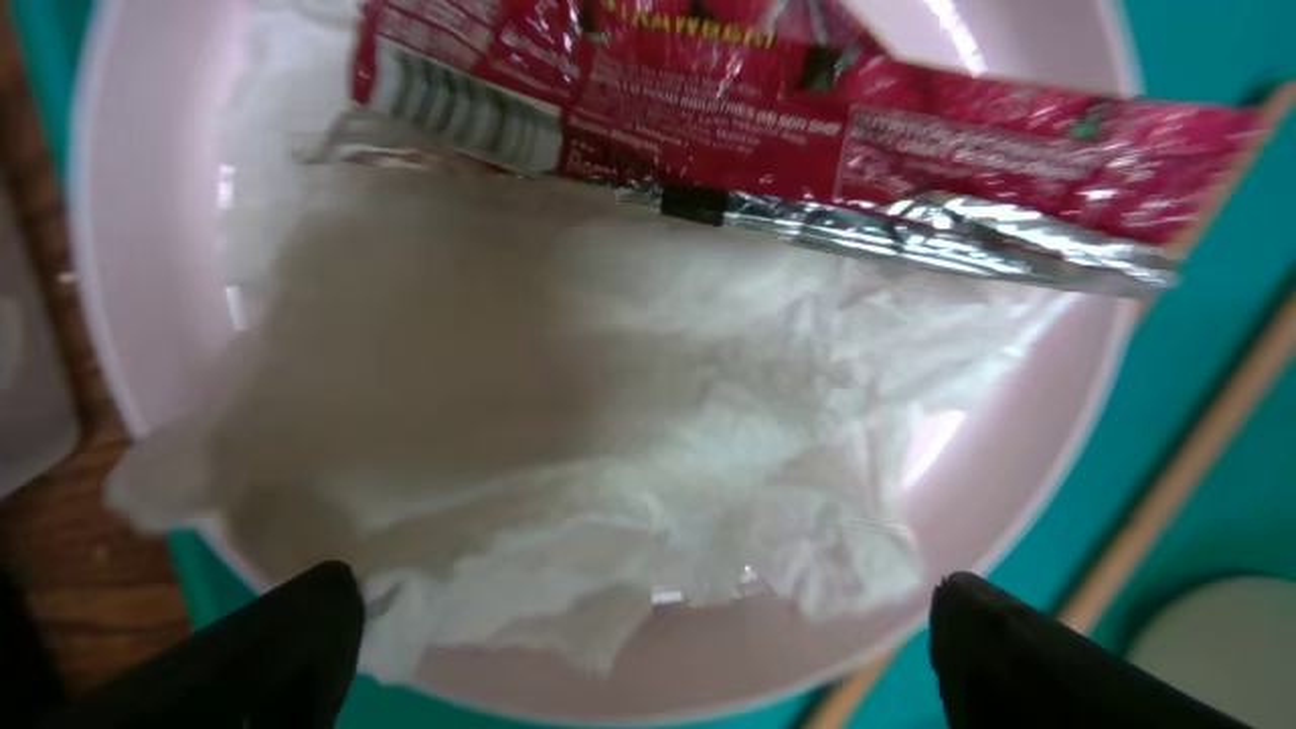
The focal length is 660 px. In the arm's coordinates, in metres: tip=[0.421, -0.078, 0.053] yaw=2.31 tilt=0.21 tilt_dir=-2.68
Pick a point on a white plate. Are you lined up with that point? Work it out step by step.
White plate: at (713, 659)
Spot straight below the gripper: (633, 474)
Error right in the image ≈ 0.018 m
Error up in the image ≈ -0.048 m
Image right, in the arm's axes = (cos(yaw), sin(yaw)) = (cos(2.31), sin(2.31)) = (-0.674, 0.739)
Image up, in the arm's axes = (-sin(yaw), cos(yaw)) = (-0.739, -0.674)
Move = error right × image right + error up × image up = 0.018 × (-0.674, 0.739) + (-0.048) × (-0.739, -0.674) = (0.023, 0.046) m
Target = tip + move = (0.421, -0.078) + (0.023, 0.046) = (0.444, -0.032) m
Length of the move = √(0.023² + 0.046²) = 0.051 m
Lined up (within 0.02 m)? 0.051 ≥ 0.02, so no
